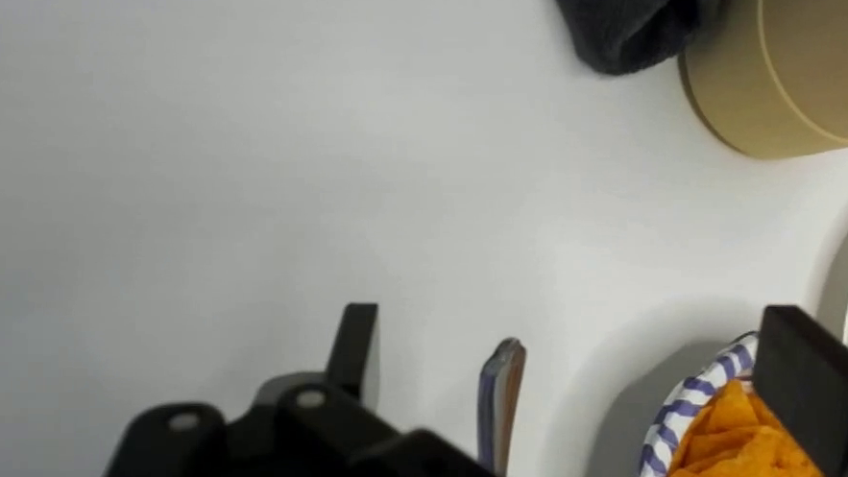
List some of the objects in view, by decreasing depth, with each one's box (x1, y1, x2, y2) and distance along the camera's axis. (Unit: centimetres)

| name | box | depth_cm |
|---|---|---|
| orange chip | [706, 380, 759, 433] | 29.5 |
| orange chip | [686, 427, 760, 464] | 28.7 |

